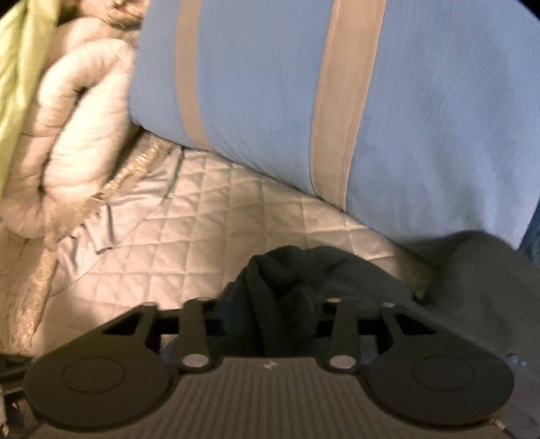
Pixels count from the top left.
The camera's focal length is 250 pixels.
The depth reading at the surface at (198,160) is 0.368 m.
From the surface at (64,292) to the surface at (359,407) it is 0.375 m.
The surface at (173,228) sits 0.293 m from the camera.
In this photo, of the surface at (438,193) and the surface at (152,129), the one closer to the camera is the surface at (438,193).
